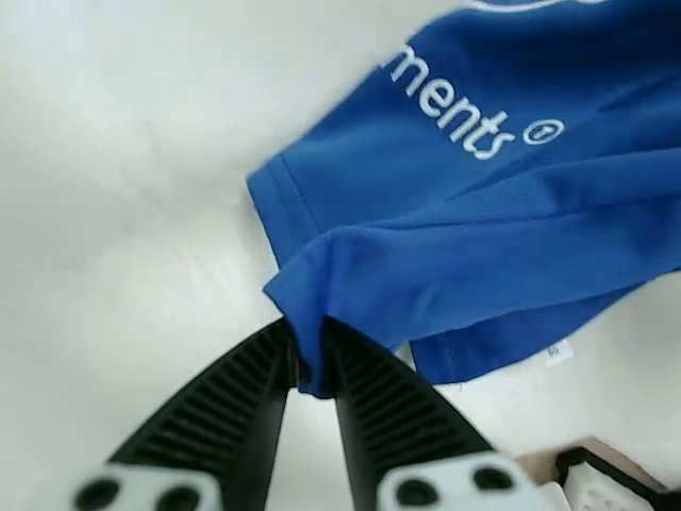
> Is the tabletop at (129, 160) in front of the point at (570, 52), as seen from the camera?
Nope
